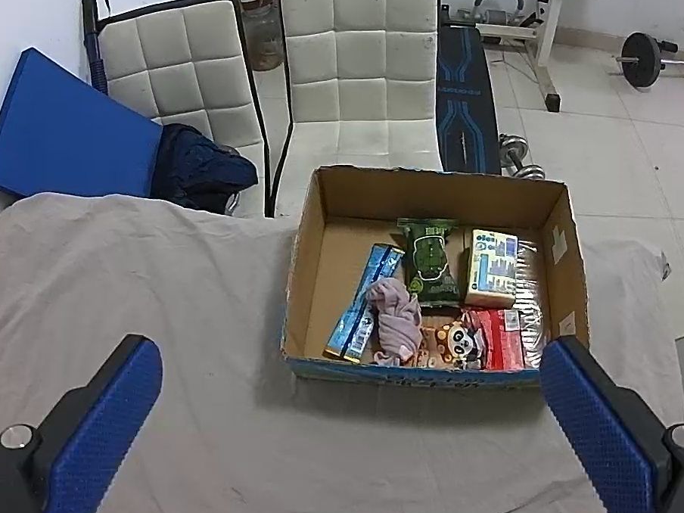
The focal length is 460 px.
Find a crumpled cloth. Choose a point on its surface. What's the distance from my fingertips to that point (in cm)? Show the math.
Where the fingertips would meet: pixel (347, 318), depth ≈ 13.1 cm
Crumpled cloth: pixel (395, 318), depth ≈ 53.0 cm
Ahead = object depth - fingertip depth = 53.0 - 13.1 = 39.9 cm
Right of the fingertips ≈ 5.5 cm
Down from the fingertips ≈ 10.7 cm
Total distance = √(ahead² + right² + down²) = √(39.9² + 5.5² + 10.7²) = 41.7 cm
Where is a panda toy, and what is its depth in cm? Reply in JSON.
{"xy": [459, 343], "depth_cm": 50.5}
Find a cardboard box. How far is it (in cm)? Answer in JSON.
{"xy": [565, 248], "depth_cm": 52.9}
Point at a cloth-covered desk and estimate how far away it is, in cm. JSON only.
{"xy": [225, 445], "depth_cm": 48.1}
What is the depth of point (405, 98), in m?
1.216
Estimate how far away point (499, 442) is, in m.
0.468
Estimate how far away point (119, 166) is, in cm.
96.7
